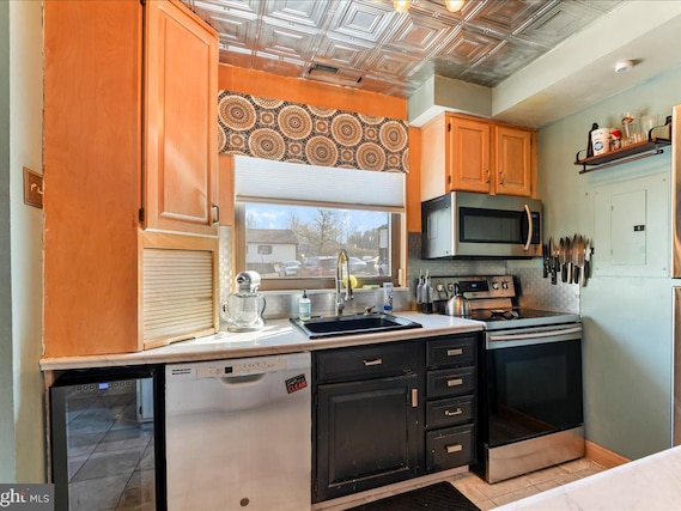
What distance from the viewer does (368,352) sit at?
1.81m

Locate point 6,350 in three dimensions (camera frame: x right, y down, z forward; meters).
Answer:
(-1.13, 0.32, 1.19)

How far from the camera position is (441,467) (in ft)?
6.35

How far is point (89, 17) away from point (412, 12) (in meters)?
1.47

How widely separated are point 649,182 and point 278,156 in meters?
2.29

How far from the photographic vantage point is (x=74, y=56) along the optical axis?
1.43 m

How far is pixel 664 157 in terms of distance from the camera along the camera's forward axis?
1.83 meters

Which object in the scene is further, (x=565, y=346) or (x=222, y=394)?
(x=565, y=346)

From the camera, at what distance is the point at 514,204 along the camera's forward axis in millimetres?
2522

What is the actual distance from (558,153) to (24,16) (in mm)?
3055

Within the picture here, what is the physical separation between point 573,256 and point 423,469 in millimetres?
1775

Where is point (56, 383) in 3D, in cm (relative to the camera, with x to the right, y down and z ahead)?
(-110, 50, 135)

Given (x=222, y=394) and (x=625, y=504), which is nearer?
(x=625, y=504)

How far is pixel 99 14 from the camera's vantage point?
4.76 ft

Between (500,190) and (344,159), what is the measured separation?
1212 mm

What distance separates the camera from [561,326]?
7.23ft

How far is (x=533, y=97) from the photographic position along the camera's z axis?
7.05ft

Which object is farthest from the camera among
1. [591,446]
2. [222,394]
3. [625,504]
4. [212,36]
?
[591,446]

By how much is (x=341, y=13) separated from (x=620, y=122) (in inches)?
73.4

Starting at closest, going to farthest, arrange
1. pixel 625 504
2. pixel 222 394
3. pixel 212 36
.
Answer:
pixel 625 504 → pixel 222 394 → pixel 212 36

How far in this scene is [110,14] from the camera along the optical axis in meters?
1.46

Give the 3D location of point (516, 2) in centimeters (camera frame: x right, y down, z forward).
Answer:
(88, -125, 163)
